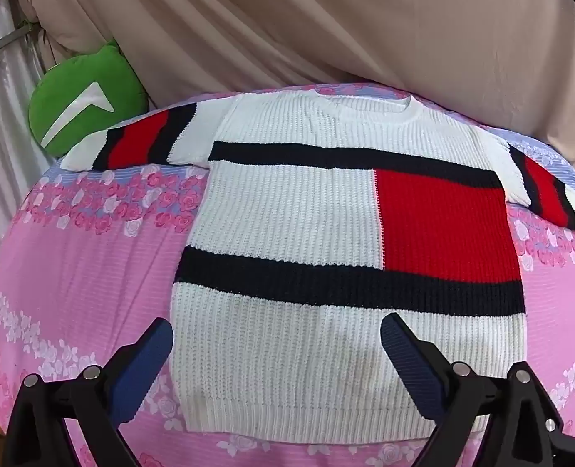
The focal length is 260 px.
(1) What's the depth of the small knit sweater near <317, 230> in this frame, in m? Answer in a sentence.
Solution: Looking through the camera, the small knit sweater near <317, 230> is about 0.290m away.
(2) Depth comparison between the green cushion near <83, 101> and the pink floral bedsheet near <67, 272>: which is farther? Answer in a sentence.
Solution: In terms of distance to the camera, between the green cushion near <83, 101> and the pink floral bedsheet near <67, 272> the larger belongs to the green cushion.
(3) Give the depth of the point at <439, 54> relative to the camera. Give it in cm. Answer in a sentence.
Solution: The point at <439, 54> has a depth from the camera of 32.1cm.
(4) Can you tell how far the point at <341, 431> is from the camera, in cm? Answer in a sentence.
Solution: Relative to the camera, the point at <341, 431> sits at a depth of 17.4cm.
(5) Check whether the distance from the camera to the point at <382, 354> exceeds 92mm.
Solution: yes
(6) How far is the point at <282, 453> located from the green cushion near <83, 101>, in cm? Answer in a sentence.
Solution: The direct distance between the point at <282, 453> and the green cushion near <83, 101> works out to 72.1cm.
